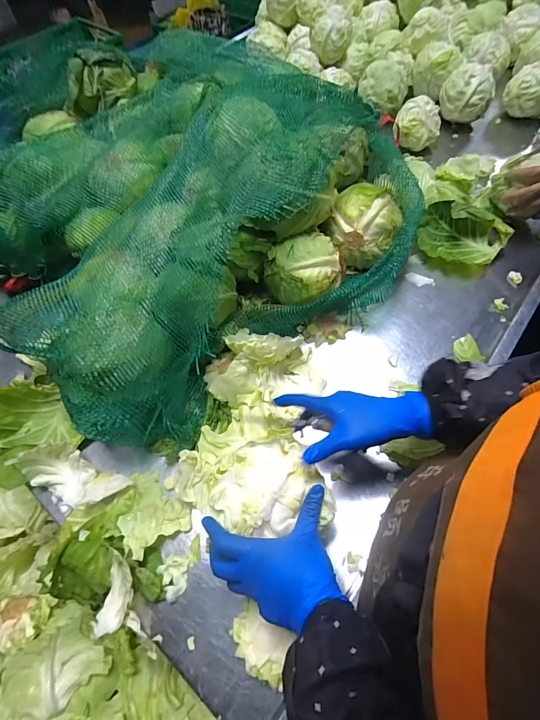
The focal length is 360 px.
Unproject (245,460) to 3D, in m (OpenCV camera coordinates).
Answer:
(-0.025, 0.112, 0.411)

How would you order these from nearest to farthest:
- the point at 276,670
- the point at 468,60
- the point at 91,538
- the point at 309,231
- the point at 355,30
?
the point at 276,670 < the point at 91,538 < the point at 309,231 < the point at 468,60 < the point at 355,30

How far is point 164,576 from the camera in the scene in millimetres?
461

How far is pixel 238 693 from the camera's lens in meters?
0.41

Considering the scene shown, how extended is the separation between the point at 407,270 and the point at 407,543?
50.0 centimetres

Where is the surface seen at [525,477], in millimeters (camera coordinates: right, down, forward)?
(146, 66, 198)

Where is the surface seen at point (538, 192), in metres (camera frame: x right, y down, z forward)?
(0.475, -0.295, 0.592)

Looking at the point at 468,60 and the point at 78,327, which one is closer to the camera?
the point at 78,327

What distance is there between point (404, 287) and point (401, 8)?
3.229ft

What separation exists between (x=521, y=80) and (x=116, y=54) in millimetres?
942

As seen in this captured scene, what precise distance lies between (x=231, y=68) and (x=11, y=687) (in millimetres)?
1185

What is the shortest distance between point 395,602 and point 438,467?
0.438ft

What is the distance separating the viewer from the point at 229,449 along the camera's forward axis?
0.53 m

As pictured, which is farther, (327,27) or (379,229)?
(327,27)

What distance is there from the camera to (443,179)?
71.2 centimetres

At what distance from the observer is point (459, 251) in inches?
26.54

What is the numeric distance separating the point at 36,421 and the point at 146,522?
0.824 feet

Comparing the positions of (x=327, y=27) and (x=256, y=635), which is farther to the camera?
(x=327, y=27)

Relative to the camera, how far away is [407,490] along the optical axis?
37.7cm

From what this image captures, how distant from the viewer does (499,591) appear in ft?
0.58

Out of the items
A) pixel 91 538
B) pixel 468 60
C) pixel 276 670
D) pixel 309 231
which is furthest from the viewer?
pixel 468 60

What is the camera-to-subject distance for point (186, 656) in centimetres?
43.4

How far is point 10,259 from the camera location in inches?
25.41
